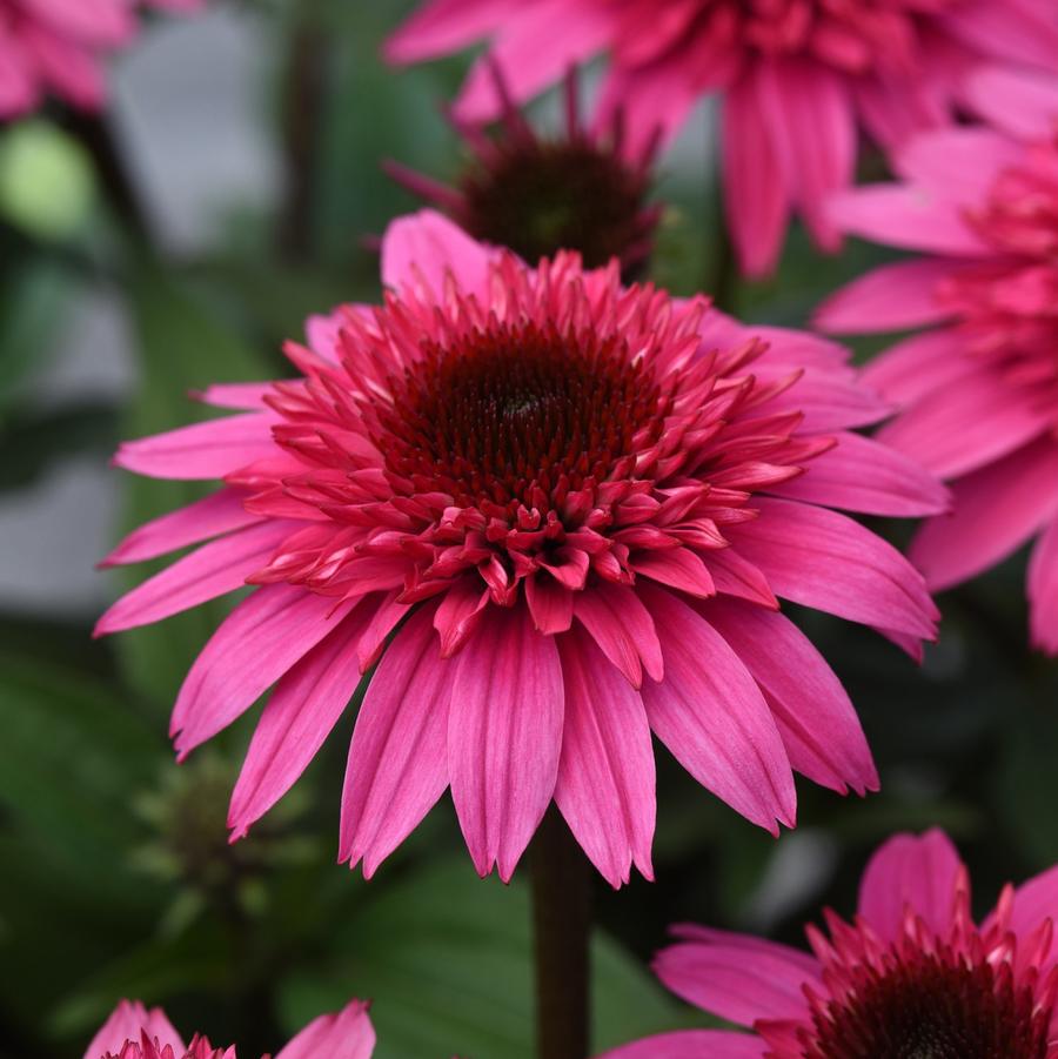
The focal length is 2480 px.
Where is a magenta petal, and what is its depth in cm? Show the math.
Location: (504, 736)
Edge pixels: (500, 875), (514, 609)
Size in the image = sqrt((514 - 500)^2 + (875 - 609)^2) = 266 px
True size: about 2.8 cm
Depth = focal length * true size / size in the image = 2480 * 2.8 / 266 = 26.1 cm
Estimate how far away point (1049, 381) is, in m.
0.343
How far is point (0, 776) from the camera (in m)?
0.382
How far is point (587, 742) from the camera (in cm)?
26.4
